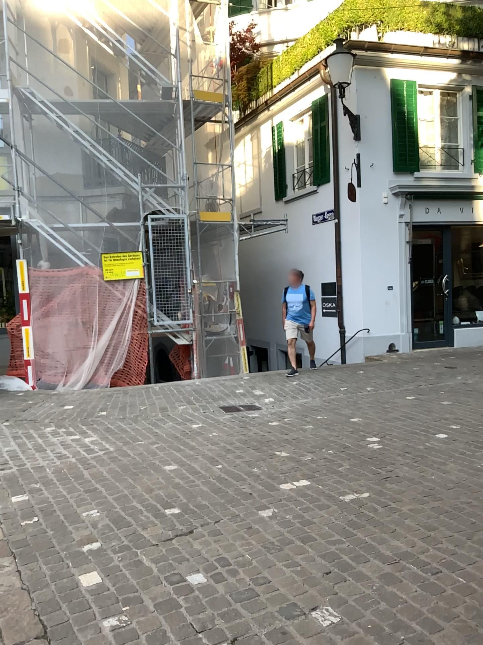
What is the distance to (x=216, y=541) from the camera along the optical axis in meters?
2.84

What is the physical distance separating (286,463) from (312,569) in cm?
160

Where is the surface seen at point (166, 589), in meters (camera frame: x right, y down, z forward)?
(-0.33, 1.23, 2.40)

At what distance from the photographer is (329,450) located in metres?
4.41

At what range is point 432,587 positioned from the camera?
7.56ft

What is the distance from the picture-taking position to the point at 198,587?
241cm

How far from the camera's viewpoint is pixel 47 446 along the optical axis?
4.89 meters

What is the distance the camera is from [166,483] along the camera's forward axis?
376cm

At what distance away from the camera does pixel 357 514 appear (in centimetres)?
311

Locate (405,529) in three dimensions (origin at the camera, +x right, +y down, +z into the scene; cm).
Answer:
(88, 115, 288)

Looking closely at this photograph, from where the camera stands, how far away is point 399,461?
407 cm

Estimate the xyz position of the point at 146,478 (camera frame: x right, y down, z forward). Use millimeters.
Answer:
(-685, 1182, 3887)

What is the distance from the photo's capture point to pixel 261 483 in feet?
12.1

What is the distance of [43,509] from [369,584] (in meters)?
2.10
